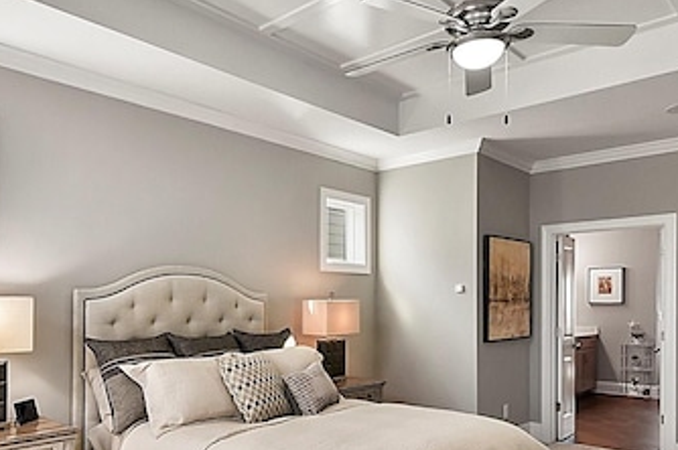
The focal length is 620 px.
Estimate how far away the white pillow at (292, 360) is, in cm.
375.3
